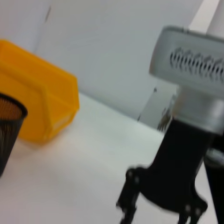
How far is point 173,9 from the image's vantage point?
2.690 ft

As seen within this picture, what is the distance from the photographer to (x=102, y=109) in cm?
84.6

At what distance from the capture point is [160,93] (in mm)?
2601

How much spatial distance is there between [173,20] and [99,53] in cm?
23.6

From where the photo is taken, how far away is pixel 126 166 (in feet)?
1.933

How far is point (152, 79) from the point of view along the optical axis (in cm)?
88.0

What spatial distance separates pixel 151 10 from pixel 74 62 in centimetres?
27.9

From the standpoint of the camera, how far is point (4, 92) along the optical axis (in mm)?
482

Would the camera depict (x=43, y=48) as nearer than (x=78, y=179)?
No

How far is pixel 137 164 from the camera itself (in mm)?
617

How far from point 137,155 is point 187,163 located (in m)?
0.383

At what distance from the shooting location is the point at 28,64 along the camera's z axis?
0.598m

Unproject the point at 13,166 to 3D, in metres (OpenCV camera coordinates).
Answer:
(-0.151, 0.083, 0.429)

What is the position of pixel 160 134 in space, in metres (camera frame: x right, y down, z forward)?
(0.148, 0.068, 0.877)

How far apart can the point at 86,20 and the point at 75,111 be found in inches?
15.31

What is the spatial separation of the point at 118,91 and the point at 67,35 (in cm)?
23.5

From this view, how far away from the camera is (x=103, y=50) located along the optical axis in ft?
2.878

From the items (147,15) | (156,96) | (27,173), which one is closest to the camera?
(27,173)

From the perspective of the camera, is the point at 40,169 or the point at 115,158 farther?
the point at 115,158

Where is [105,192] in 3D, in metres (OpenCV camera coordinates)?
(-0.011, 0.134, 0.474)

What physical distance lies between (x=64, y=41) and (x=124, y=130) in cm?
34.4

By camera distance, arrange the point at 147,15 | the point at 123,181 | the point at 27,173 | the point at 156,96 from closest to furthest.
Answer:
the point at 27,173, the point at 123,181, the point at 147,15, the point at 156,96

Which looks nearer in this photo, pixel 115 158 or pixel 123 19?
pixel 115 158
